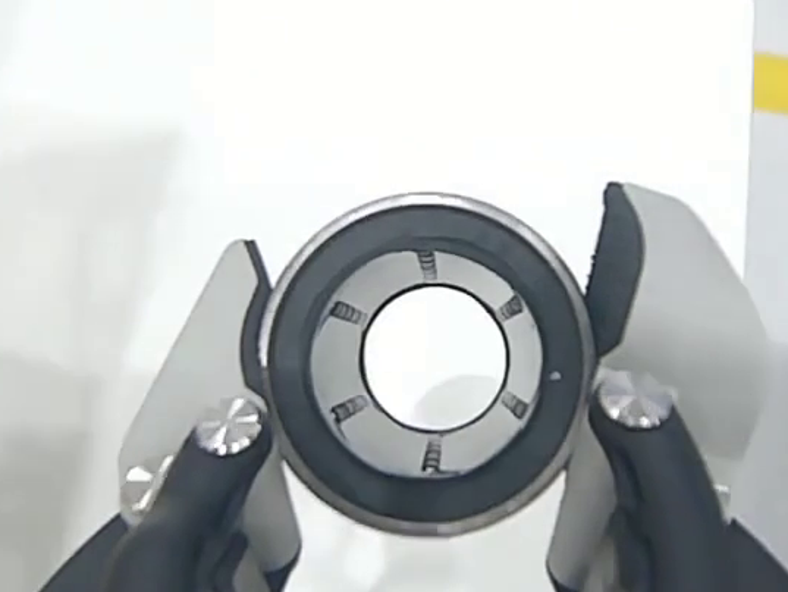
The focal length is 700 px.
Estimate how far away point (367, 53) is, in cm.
32.5
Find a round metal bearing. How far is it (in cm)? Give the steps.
Location: (391, 473)
Endpoints: (394, 199), (464, 531)
Size in the image = sqrt((464 - 394)^2 + (531 - 199)^2) = 339 px
Actual size ≈ 5.2 cm
Depth = focal length * actual size / size in the image = 700 * 5.2 / 339 = 10.7 cm
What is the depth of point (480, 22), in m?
0.33
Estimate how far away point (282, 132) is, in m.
0.32
